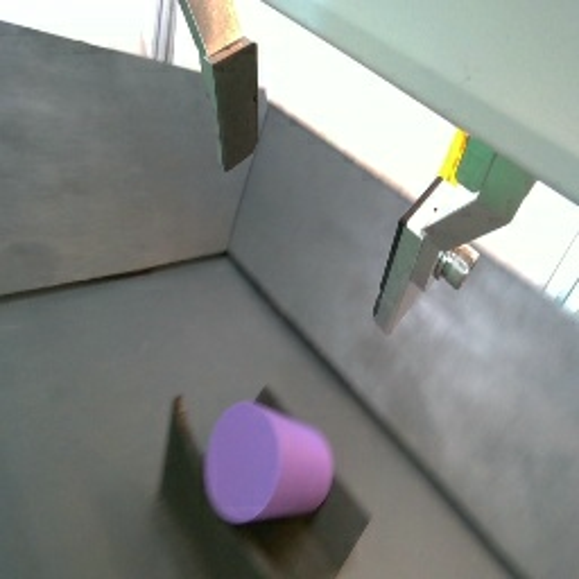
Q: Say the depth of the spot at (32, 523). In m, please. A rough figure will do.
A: 0.23 m.
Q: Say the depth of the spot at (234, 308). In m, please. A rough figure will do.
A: 0.45 m.
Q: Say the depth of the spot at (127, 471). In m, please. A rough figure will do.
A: 0.27 m.
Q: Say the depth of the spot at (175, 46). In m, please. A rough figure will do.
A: 0.89 m.
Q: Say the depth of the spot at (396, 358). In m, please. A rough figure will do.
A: 0.41 m.
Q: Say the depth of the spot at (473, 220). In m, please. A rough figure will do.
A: 0.09 m.
